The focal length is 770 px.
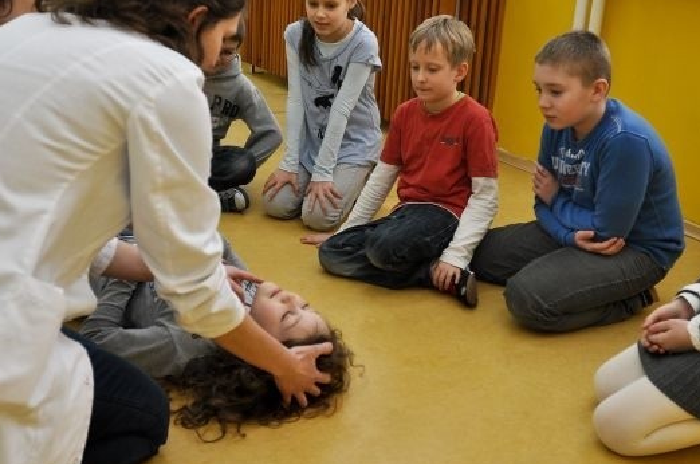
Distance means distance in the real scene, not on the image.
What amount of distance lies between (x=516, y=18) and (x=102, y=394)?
2604 millimetres

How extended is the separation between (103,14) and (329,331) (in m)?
0.79

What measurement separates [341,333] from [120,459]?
2.16ft

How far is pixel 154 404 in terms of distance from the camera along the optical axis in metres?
1.35

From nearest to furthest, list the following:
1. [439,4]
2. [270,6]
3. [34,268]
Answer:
[34,268], [439,4], [270,6]

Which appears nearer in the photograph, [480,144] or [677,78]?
[480,144]

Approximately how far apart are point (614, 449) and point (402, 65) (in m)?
2.76

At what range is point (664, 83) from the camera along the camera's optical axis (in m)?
2.76

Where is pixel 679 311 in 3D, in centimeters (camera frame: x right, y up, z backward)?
(67, -16, -155)

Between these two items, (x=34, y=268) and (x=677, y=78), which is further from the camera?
(x=677, y=78)

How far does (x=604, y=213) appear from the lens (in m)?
1.92

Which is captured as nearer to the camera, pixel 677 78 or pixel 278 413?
pixel 278 413

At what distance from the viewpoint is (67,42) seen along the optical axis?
0.99 meters

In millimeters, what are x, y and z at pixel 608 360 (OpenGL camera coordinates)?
(619, -307, -1844)

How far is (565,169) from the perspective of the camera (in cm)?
206

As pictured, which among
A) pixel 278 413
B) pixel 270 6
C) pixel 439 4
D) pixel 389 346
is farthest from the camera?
pixel 270 6

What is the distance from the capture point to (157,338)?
1.66 m

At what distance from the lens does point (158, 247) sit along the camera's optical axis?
41.8 inches

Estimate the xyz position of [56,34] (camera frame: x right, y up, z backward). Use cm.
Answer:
(-38, 26, -101)

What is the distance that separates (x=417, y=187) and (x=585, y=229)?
0.54m

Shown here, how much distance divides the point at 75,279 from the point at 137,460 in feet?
1.38

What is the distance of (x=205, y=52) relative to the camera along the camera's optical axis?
1127mm

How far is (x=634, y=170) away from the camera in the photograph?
1.85 meters
